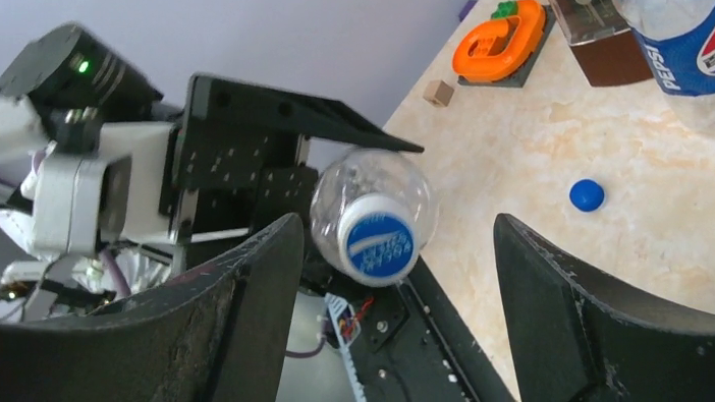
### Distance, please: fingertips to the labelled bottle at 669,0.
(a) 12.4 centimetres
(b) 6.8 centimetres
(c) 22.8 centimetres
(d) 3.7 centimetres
(c)

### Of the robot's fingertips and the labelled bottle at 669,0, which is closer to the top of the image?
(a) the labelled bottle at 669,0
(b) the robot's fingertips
(a)

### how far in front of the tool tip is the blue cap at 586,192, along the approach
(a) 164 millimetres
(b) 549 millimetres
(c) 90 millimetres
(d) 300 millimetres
(a)

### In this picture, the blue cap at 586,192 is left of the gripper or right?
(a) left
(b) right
(b)

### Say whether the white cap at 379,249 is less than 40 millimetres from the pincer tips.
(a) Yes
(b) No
(a)

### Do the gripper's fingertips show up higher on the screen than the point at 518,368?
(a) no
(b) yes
(b)

